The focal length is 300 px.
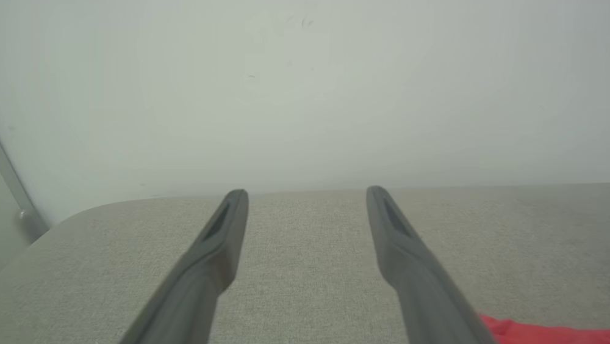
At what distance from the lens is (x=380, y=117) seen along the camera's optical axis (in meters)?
0.613

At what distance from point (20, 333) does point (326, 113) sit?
0.532 m

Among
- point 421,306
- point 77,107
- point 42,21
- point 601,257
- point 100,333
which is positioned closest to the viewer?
point 421,306

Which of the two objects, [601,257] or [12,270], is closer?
[601,257]

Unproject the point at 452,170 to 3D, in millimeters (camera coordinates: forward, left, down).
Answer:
(666, -338, -5)

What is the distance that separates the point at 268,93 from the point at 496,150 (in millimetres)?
517

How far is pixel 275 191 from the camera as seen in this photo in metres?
0.690

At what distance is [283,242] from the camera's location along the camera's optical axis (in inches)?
14.65

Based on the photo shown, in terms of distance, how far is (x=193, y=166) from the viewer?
0.672 metres

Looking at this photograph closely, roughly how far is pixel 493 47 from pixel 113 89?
0.746 meters

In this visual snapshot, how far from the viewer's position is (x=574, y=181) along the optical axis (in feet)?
2.211

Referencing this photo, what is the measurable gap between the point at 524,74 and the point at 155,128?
2.499 feet

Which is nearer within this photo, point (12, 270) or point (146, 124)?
point (12, 270)

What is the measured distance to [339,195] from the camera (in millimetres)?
486

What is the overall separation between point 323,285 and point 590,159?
75.4 cm

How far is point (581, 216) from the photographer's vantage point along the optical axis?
39.2 centimetres

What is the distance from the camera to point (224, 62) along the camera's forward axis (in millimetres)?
574

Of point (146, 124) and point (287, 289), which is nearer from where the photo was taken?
point (287, 289)

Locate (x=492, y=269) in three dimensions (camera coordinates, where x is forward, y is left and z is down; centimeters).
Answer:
(31.2, -20.5, 10.6)

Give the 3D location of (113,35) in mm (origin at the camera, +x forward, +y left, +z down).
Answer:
(559, 351, -251)

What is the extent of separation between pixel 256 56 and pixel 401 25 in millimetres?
274

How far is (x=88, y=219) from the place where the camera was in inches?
18.53

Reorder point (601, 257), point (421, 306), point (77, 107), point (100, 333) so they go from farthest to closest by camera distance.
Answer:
point (77, 107) > point (601, 257) > point (100, 333) > point (421, 306)
